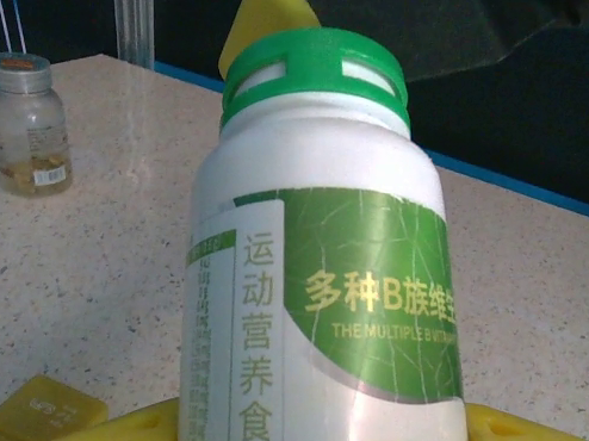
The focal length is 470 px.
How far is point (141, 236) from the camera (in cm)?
34.1
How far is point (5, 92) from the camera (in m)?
0.312
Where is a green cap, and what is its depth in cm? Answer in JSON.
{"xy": [311, 54], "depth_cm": 8.0}
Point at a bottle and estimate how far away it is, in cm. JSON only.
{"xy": [322, 432], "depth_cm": 5.9}
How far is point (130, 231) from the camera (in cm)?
34.3
